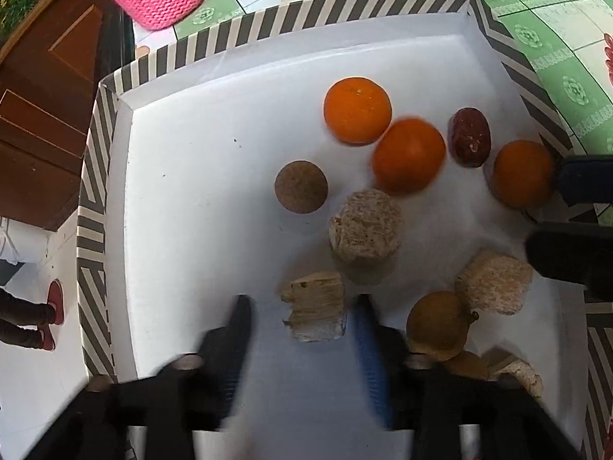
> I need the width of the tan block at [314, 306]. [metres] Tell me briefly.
Somewhere near 0.020 m.
